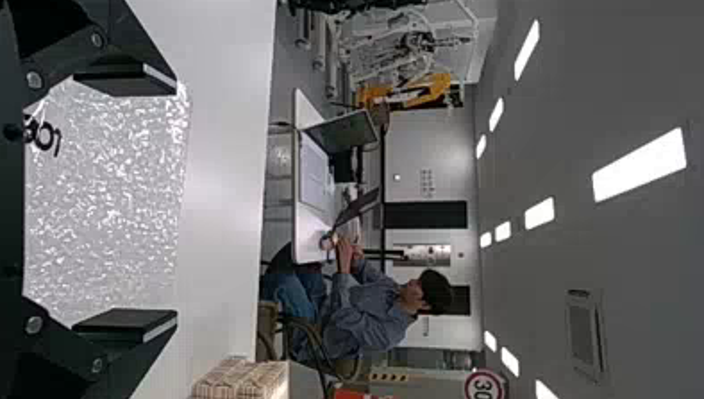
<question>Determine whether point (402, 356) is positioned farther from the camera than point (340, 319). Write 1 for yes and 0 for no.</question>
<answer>1</answer>
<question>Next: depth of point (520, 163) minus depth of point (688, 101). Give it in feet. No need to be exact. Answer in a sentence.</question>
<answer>The gap is 13 feet.</answer>
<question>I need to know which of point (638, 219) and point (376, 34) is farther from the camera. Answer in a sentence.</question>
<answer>Point (376, 34) is the more distant one.</answer>
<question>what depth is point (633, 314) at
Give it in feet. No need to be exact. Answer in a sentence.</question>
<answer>I'd estimate 10 feet.</answer>
